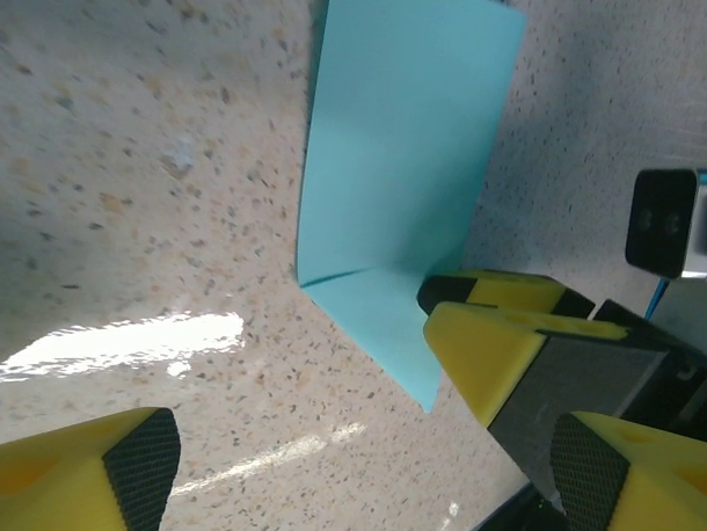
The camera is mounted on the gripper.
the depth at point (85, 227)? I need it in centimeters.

10.2 centimeters

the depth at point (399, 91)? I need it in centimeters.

15.1 centimeters

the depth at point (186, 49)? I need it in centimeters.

10.3 centimeters

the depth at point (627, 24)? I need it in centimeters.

25.1 centimeters

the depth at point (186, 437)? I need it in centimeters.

14.2 centimeters

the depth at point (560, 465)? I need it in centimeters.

8.9 centimeters

